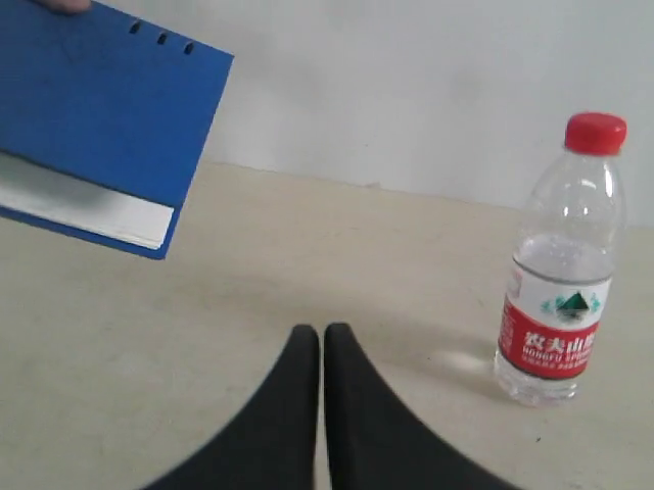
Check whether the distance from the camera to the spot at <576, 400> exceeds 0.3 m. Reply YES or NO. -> YES.
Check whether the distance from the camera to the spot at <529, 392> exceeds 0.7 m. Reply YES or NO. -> NO.
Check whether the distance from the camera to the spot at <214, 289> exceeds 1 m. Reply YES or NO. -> NO.
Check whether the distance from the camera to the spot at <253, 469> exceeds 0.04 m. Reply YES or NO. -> YES.
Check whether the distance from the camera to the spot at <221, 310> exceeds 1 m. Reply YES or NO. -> NO.
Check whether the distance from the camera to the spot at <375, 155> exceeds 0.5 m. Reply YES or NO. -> YES.
